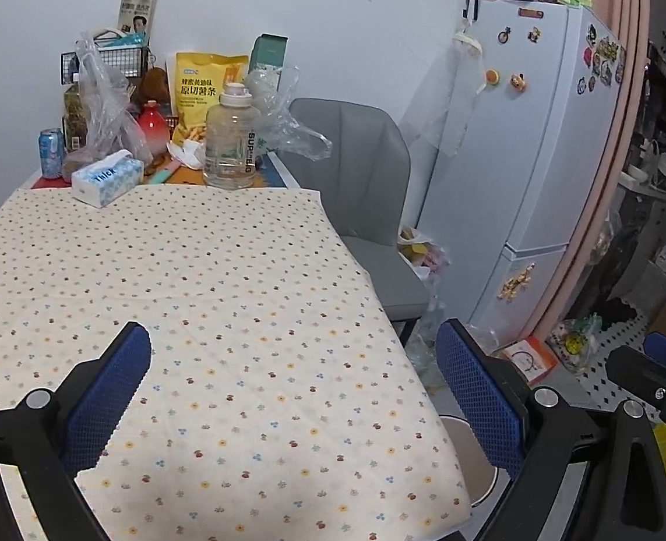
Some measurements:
- Would you say the dotted cream cloth at 175,294 lies more than 20 cm from where the camera is? Yes or no? It may not be in the frame, in which case answer "not visible".
- yes
- Can you see a crumpled white tissue? Yes or no?
- yes
- Give me the depth of the surface at 96,343. (Unit: cm) A rough figure will do.
- approx. 34 cm
